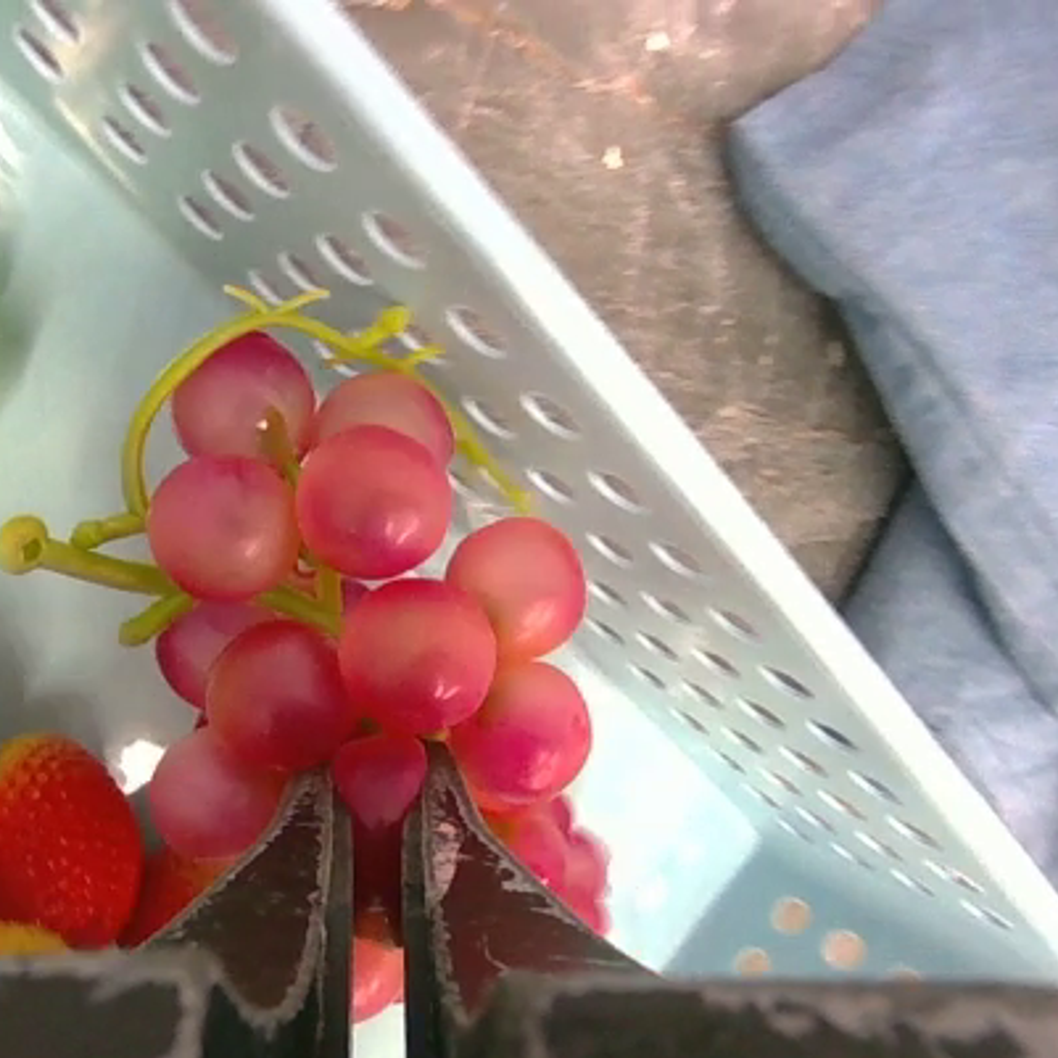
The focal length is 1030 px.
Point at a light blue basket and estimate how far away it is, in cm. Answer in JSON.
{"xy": [594, 449], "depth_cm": 13.5}
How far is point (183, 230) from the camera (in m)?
0.164
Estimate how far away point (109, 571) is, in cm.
14.6
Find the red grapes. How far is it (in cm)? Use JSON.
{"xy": [360, 621], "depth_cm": 11.8}
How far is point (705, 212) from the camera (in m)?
0.214
